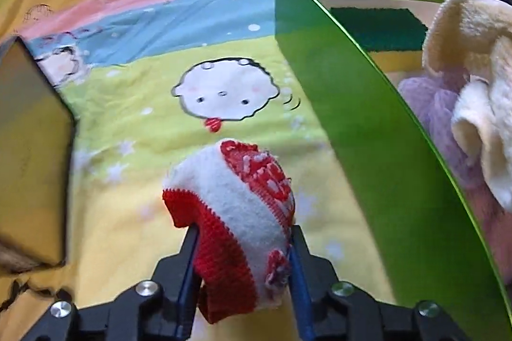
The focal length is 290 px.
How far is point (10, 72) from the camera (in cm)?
12.0
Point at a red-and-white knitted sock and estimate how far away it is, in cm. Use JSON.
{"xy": [241, 216], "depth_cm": 9.8}
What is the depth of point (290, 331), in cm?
11.6
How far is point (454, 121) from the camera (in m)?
0.106
